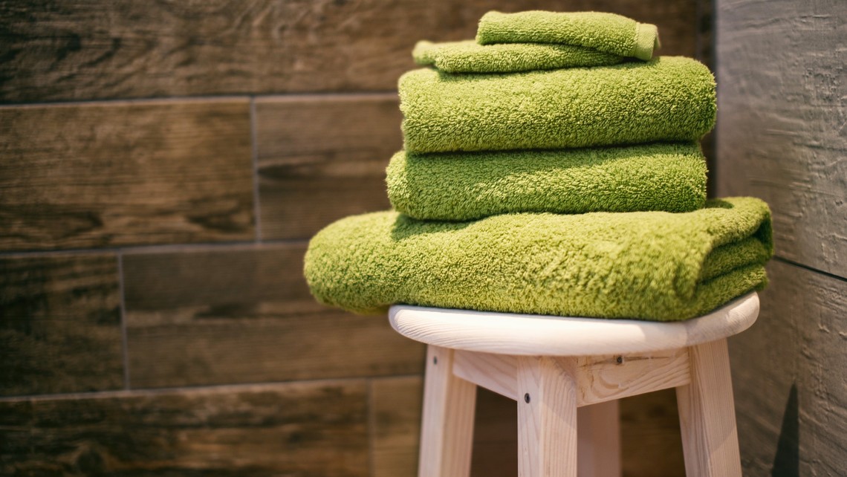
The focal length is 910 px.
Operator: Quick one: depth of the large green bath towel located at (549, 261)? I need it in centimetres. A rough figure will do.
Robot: 72
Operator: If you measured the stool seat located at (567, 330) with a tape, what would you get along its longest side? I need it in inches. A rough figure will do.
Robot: 11
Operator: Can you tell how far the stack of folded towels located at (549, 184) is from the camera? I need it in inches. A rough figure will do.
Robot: 30
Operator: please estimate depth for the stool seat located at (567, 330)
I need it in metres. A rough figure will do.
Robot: 0.70
